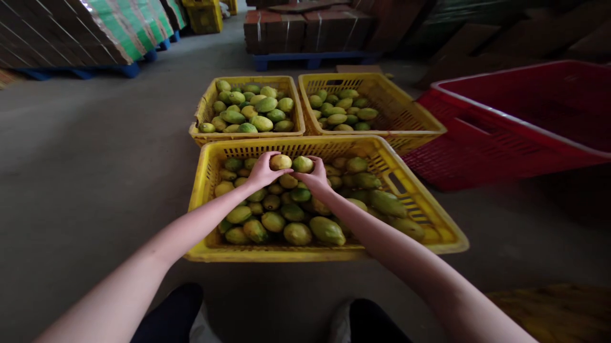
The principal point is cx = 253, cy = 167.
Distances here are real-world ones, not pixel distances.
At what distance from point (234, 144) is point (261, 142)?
78 mm

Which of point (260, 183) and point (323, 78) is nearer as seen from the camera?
point (260, 183)

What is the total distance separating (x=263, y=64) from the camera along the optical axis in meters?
1.215

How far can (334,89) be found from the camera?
0.723 metres

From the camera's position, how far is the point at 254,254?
0.845 feet

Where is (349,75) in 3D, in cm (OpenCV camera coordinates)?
(41.9, -53.5, 66.0)

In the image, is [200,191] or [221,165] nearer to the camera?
[200,191]

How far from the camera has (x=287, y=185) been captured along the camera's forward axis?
0.456 meters

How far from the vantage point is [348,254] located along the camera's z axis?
25.0 centimetres

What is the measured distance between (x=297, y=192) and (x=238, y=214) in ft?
0.606

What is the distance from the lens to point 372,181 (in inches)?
15.43

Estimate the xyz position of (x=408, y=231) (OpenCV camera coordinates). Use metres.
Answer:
(0.306, 0.166, 0.298)

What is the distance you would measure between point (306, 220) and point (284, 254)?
0.623 ft

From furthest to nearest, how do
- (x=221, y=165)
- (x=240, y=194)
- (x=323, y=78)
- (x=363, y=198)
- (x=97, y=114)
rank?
(x=97, y=114)
(x=323, y=78)
(x=221, y=165)
(x=363, y=198)
(x=240, y=194)

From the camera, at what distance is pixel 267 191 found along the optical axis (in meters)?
0.492

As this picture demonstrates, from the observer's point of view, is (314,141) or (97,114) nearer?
(314,141)

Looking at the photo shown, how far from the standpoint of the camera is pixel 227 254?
0.838 feet

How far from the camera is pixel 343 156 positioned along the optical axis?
505 millimetres

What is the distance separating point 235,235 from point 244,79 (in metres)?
0.830

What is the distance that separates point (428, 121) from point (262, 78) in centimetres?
64.4

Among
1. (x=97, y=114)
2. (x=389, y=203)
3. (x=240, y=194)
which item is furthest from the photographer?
(x=97, y=114)

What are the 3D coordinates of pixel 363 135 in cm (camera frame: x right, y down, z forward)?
(30.8, -12.1, 42.1)

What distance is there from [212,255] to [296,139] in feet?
1.304
